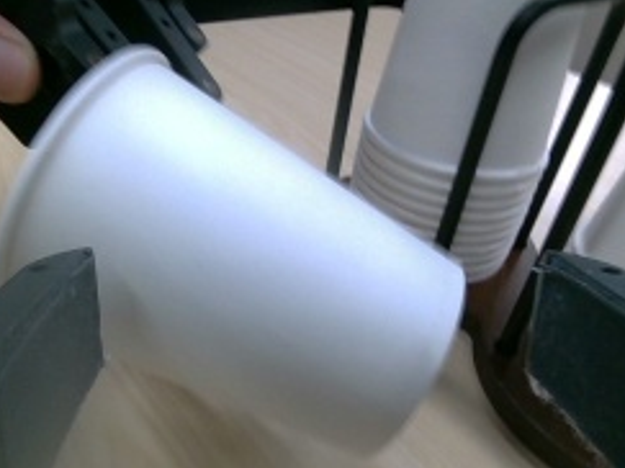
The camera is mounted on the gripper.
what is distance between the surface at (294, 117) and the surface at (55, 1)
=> 265mm
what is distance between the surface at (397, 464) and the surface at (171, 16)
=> 156mm
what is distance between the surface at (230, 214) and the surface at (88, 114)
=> 36mm
